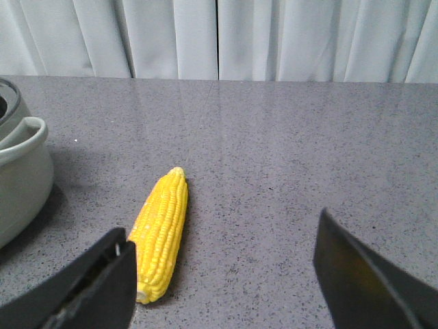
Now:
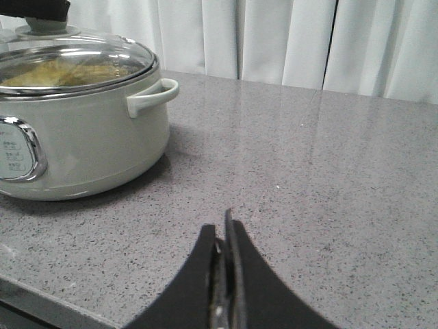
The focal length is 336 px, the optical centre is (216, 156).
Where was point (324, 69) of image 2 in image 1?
[217, 59]
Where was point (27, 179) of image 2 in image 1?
out of view
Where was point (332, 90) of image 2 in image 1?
[228, 79]
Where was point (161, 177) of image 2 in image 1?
[52, 222]
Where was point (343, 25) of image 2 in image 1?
[226, 14]
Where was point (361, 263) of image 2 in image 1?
[264, 279]
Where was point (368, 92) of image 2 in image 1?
[261, 77]
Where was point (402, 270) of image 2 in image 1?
[300, 276]
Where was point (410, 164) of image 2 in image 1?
[302, 154]
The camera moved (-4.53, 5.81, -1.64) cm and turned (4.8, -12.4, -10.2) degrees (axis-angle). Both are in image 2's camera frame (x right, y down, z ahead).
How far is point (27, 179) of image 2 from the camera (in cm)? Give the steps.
In image 1: out of view, so can't triangulate
Depth by eye ≈ 35.2 cm
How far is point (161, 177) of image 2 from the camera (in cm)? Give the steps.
In image 1: (52, 222)
Lens distortion: small
Corrected for the turn = (52, 222) rotated by (-4.8, 12.4, 10.2) degrees = (122, 223)
Shift in y = 223 − 177 = 46 px
Pixels from centre = 223 − 156 = 67 px
Depth = (focal length × move down − pixels from centre × move ahead) ÷ shift = (336 × 5.81 − 67 × (-1.64)) ÷ 46 = (1952.16 − (-109.88)) ÷ 46 = 2062.04 ÷ 46 = 44.8 cm
